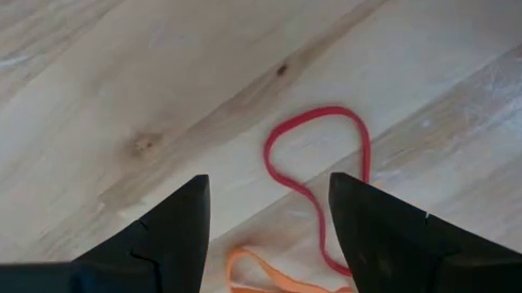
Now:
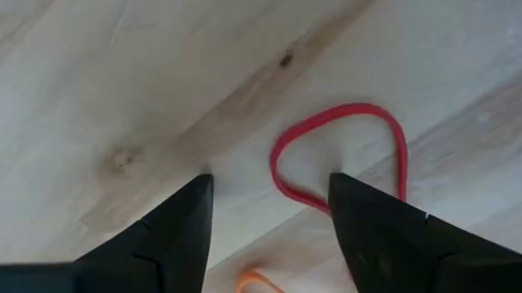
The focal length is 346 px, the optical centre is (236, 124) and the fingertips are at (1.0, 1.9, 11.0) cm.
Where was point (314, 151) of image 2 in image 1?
[299, 144]
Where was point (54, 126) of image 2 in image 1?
[89, 114]
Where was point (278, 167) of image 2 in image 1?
[270, 156]
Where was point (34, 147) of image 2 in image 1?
[68, 132]
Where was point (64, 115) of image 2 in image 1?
[98, 106]
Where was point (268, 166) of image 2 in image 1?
[262, 155]
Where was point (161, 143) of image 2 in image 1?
[177, 132]
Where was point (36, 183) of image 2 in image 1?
[65, 163]
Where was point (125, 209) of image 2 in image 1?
[139, 188]
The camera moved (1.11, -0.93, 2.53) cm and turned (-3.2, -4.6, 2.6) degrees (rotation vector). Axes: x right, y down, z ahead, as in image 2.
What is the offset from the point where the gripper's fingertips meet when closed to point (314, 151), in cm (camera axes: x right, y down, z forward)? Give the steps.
In image 1: (299, 144)
Lens distortion: small
Without the rotation = (299, 144) rotated by (3.2, 4.6, -2.6) degrees = (328, 121)
Shift in y = 121 − 151 = -30 px
Pixels from centre = 121 − 124 = -3 px
Depth = (focal length × move down − pixels from centre × move ahead) ÷ shift = (346 × (-0.93) − (-3) × 2.53) ÷ (-30) = (-321.78 − (-7.59)) ÷ (-30) = -314.19 ÷ (-30) = 10.5 cm
Right of the camera = (x − centre x) × depth ÷ focal length = (314 − 236) × 10.5 ÷ 346 = 2.4 cm
Down from the camera = (y − centre y) × depth ÷ focal length = (151 − 124) × 10.5 ÷ 346 = 0.8 cm
From the fingertips = (right, down, depth) − fingertips = (2.4, 0.8, 10.5) − (1.0, 1.9, 11.0) = (1.4, -1.1, -0.5) cm
Is that point where the fingertips would close? maybe
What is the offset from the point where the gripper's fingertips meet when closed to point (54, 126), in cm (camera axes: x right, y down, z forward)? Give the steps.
In image 1: (89, 114)
Lens distortion: small
Without the rotation = (89, 114) rotated by (3.2, 4.6, -2.6) degrees = (120, 101)
Shift in x = 120 − 54 = 66 px
Pixels from centre = 120 − 236 = -116 px
Depth = (focal length × move right − pixels from centre × move ahead) ÷ shift = (346 × 1.11 − (-116) × 2.53) ÷ 66 = (384.06 − (-293.48)) ÷ 66 = 677.54 ÷ 66 = 10.3 cm
Right of the camera = (x − centre x) × depth ÷ focal length = (54 − 236) × 10.3 ÷ 346 = -5.4 cm
Down from the camera = (y − centre y) × depth ÷ focal length = (126 − 124) × 10.3 ÷ 346 = 0.1 cm
From the fingertips = (right, down, depth) − fingertips = (-5.4, 0.1, 10.3) − (1.0, 1.9, 11.0) = (-6.4, -1.8, -0.7) cm
Is that point where the fingertips would close? no
